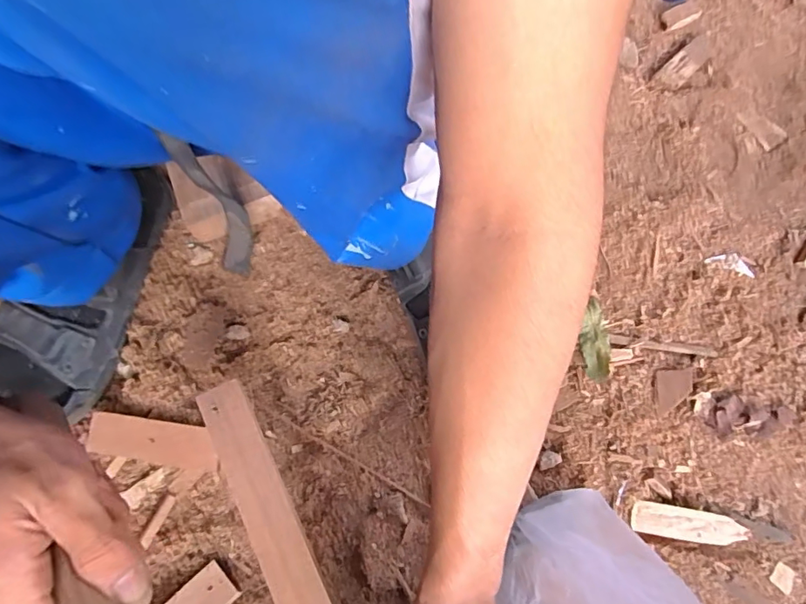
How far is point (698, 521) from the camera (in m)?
0.425
